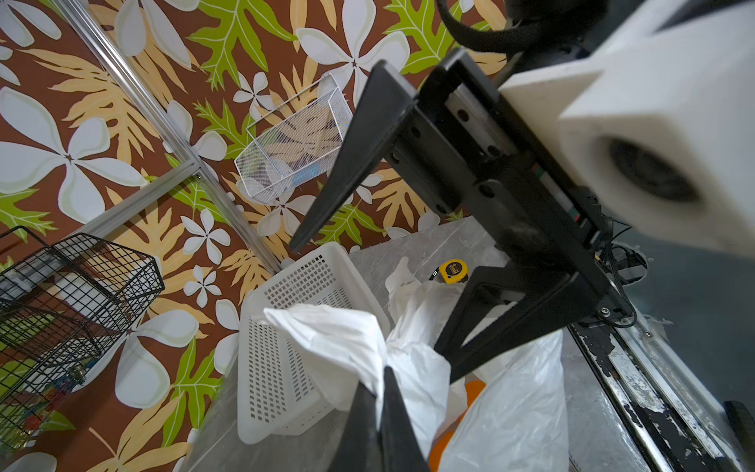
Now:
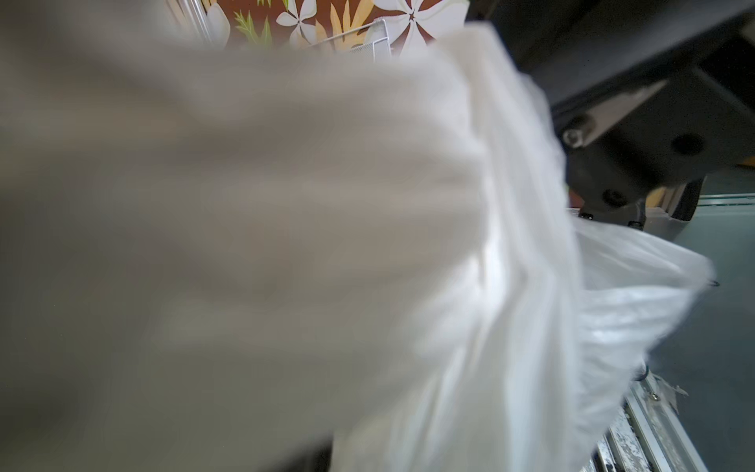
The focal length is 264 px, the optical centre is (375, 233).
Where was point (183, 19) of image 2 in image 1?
[147, 124]
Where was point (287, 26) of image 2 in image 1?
[244, 102]
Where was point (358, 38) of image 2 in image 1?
[311, 94]
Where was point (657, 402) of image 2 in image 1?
[651, 338]
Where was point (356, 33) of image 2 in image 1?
[309, 90]
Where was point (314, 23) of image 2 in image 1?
[269, 92]
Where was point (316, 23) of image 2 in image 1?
[271, 92]
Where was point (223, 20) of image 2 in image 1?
[184, 112]
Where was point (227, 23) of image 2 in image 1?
[188, 114]
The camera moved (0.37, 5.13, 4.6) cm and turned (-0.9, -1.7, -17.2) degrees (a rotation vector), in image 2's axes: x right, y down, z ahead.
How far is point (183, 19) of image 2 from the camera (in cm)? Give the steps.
Match in image 1: (147, 124)
Lens distortion: small, but non-square pixels can throw off triangulation
Depth by eye: about 60.6 cm
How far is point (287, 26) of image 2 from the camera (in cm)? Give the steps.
Match in image 1: (244, 102)
Lens distortion: small, but non-square pixels can throw off triangulation
Depth by eye: about 58.9 cm
